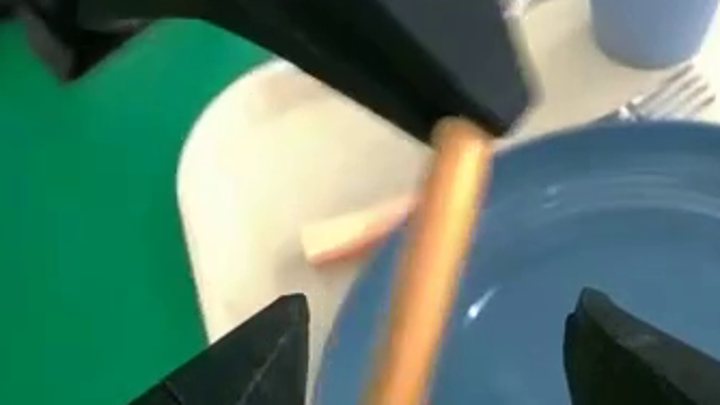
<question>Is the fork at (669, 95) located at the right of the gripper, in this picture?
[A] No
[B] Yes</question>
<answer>[B] Yes</answer>
